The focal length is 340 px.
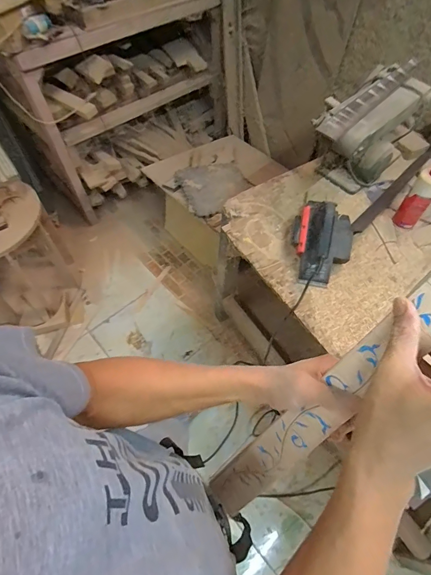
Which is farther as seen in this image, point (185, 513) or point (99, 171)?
point (99, 171)

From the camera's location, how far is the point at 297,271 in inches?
35.16

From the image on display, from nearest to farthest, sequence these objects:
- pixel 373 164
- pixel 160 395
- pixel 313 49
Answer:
pixel 160 395 < pixel 373 164 < pixel 313 49

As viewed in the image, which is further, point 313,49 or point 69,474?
point 313,49

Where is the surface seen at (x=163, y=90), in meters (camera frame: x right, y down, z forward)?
(-0.245, -0.951, 1.614)

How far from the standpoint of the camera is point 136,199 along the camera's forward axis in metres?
1.896

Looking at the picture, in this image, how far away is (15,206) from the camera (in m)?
1.256

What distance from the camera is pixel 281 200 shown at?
1035mm

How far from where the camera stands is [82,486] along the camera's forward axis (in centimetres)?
23.0

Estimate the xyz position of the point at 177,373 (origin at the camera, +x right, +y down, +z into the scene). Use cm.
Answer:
(-4.5, 10.2, 42.3)

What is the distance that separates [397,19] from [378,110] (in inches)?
23.07

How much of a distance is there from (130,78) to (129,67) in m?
0.048

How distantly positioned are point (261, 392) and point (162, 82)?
1.635 metres

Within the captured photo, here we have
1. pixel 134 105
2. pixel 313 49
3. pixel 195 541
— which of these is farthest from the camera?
pixel 134 105

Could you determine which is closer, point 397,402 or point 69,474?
point 69,474

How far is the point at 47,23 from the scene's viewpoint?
3.588 ft

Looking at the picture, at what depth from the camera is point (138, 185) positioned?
1.888m

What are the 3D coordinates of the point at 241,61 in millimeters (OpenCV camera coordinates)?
(133, -1136, 1657)

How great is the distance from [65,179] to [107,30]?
708mm

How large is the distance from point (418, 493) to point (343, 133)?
76.7 centimetres

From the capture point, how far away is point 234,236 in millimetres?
965

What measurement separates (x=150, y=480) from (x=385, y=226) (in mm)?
931

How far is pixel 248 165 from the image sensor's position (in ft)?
5.574
